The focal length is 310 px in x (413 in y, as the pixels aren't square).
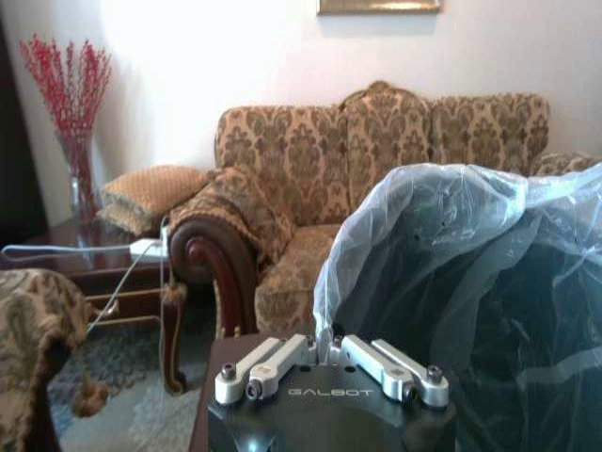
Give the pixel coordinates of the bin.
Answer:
(469,283)

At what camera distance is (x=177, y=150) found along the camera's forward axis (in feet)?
6.672

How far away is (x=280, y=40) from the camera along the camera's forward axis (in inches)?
78.40

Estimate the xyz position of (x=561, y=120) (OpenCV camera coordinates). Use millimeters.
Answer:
(1963, -616, 2306)

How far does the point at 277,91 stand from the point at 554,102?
2.083 meters

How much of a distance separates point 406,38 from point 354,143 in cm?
75.1

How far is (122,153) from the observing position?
6.556 feet

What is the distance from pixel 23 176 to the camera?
1838 mm

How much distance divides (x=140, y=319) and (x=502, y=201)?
56.39 inches

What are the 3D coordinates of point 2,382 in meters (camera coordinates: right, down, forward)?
(-0.647, 0.249, 0.654)

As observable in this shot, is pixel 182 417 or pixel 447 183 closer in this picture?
pixel 447 183

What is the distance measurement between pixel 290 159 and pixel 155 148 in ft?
3.064

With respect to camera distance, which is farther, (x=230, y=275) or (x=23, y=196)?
(x=23, y=196)

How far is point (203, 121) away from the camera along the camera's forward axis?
2.022 metres

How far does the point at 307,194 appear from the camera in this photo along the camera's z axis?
180.5 cm

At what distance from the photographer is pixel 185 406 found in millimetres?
1334

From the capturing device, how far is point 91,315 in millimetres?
1296
